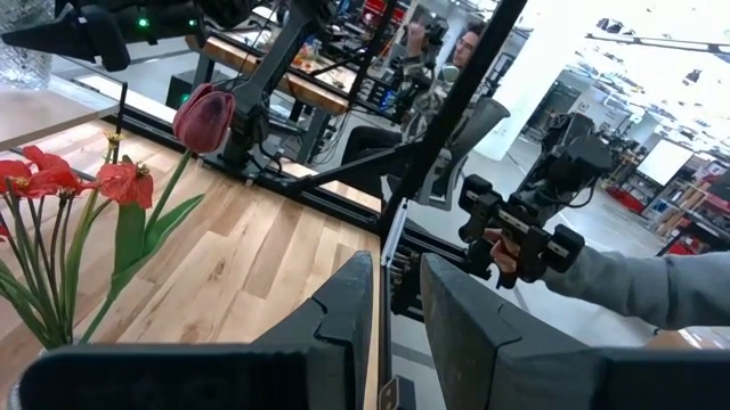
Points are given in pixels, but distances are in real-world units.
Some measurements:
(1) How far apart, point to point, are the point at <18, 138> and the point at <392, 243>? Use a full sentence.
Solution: The 3D distance between the point at <18, 138> and the point at <392, 243> comes to 1.9 ft.
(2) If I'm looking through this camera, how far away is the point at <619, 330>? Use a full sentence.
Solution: The point at <619, 330> has a depth from the camera of 9.7 ft.
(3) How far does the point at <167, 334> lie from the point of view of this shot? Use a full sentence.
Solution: From where the picture was taken, the point at <167, 334> is about 1.4 ft away.
